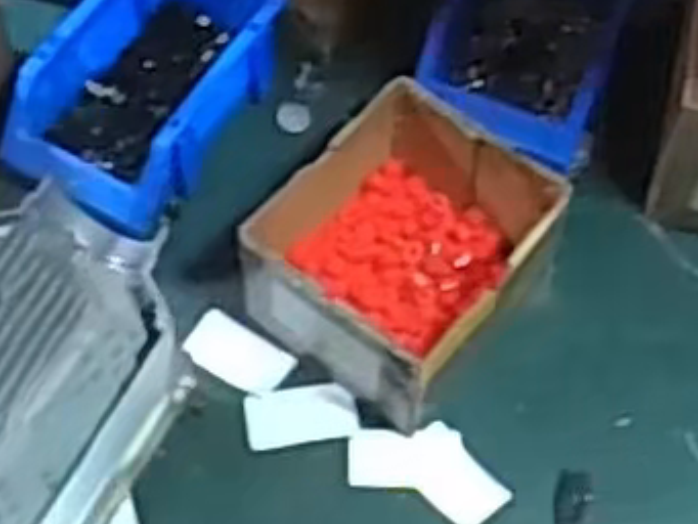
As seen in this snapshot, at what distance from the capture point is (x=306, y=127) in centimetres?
93.5

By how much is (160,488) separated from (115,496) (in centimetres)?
6.6

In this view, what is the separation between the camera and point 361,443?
2.686 ft

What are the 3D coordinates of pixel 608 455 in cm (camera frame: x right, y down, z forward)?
(15.4, 11.4, 82.3)

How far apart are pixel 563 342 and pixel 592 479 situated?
89 millimetres

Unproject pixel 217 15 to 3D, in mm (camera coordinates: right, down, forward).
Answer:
(-90, -169, 934)

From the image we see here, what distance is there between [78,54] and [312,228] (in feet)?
0.648

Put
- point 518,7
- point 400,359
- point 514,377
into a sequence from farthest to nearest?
1. point 518,7
2. point 514,377
3. point 400,359

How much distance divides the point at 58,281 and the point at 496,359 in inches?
11.63

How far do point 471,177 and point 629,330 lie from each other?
140 millimetres

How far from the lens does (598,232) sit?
88.0 cm

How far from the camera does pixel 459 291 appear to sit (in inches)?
33.47

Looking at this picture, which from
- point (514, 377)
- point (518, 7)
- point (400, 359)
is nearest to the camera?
point (400, 359)

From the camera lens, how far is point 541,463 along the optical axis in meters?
0.815

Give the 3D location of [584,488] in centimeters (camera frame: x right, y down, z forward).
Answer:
(13.6, 13.1, 80.8)

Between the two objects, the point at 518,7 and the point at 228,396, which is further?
the point at 518,7

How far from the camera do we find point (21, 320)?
650 millimetres

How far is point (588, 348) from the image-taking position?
33.57 inches

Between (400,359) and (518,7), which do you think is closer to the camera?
(400,359)

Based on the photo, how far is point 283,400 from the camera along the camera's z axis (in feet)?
2.731

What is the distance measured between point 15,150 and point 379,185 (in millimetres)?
234

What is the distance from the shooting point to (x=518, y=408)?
83.1cm
